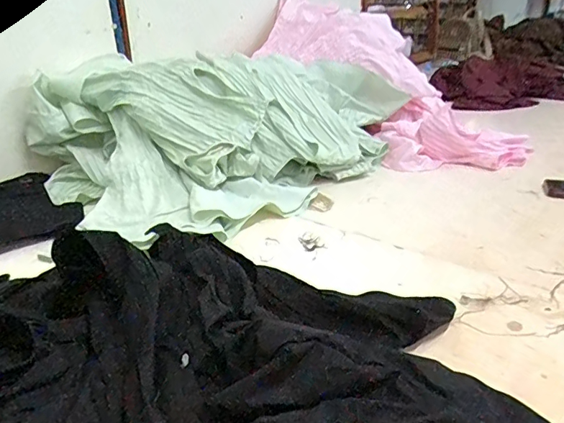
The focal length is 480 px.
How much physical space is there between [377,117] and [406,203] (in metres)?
0.458

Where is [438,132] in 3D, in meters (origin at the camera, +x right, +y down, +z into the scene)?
(0.383, -0.193, 1.167)

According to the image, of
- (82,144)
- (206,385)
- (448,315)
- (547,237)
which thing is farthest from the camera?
(82,144)

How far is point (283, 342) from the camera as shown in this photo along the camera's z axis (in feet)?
1.564

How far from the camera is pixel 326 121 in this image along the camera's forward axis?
1.164 meters

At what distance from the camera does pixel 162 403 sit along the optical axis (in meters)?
0.449

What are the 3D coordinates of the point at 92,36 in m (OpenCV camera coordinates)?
(-0.462, -0.427, 1.162)

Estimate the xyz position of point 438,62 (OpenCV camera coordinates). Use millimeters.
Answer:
(792, -752, 2411)

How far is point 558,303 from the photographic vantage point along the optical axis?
0.644m

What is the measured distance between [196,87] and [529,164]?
0.800m

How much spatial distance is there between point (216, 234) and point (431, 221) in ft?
1.261

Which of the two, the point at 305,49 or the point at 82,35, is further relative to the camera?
the point at 305,49

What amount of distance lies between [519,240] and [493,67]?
1061 millimetres

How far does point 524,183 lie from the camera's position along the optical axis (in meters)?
1.029

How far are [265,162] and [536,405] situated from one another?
2.277 feet

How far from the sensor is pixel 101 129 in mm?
1093

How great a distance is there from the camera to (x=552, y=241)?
798mm

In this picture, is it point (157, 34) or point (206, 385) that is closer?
point (206, 385)

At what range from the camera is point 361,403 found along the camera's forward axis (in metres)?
0.439

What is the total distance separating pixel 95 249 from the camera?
0.591 meters

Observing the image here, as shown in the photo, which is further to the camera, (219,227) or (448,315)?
(219,227)

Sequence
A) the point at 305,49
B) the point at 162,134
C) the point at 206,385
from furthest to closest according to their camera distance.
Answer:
the point at 305,49, the point at 162,134, the point at 206,385

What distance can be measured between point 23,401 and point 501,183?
37.94 inches
